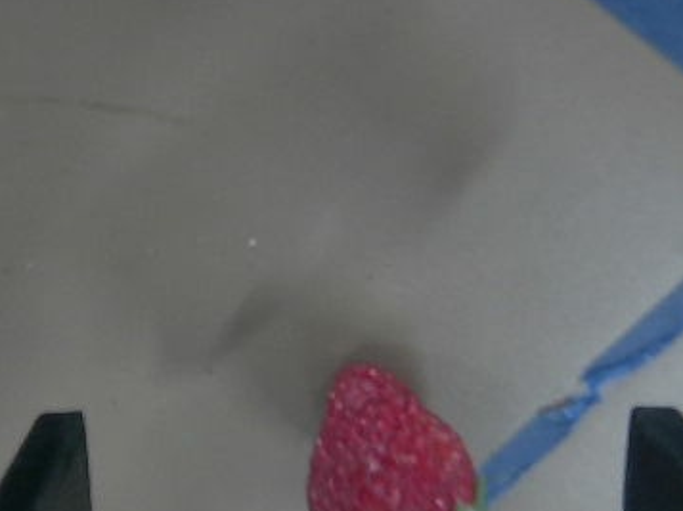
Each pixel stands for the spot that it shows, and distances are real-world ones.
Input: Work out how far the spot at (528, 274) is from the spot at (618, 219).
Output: Around 19 mm
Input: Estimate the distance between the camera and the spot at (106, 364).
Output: Around 171 mm
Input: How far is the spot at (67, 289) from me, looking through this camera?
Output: Around 160 mm
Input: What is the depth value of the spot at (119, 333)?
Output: Around 167 mm
